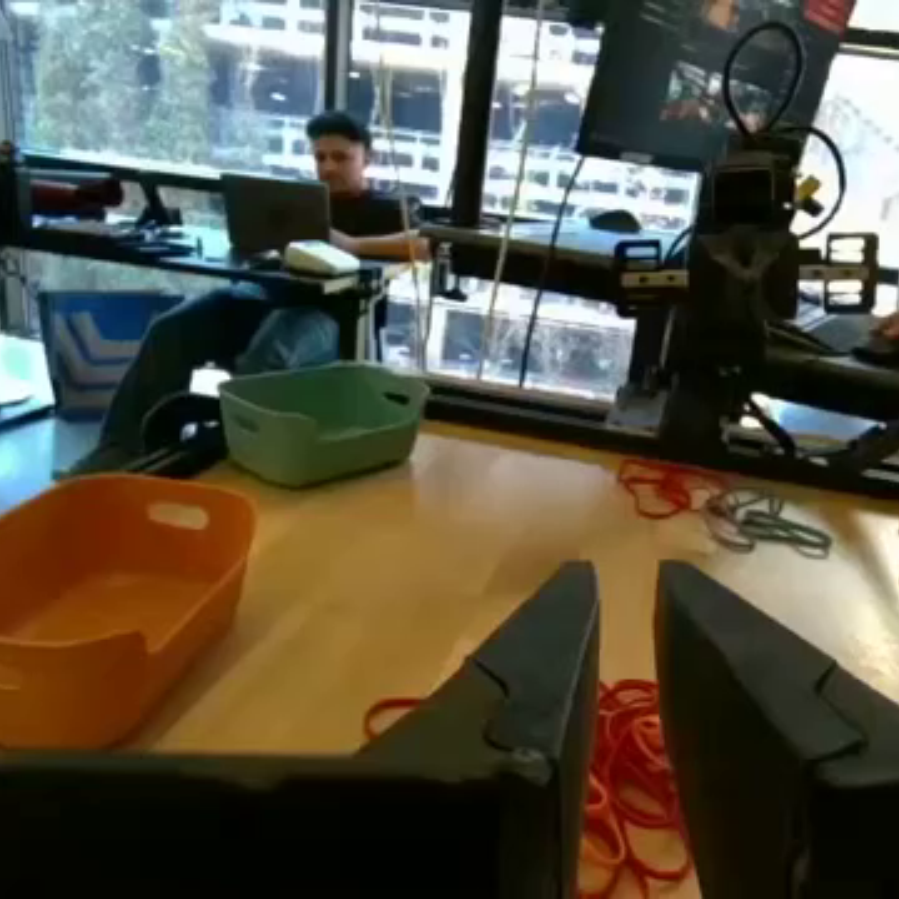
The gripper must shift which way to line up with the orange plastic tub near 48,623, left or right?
left

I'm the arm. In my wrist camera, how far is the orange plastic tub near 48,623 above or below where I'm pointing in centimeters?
15.2 centimetres down

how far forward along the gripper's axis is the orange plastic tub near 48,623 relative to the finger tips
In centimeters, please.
about 23.9 centimetres

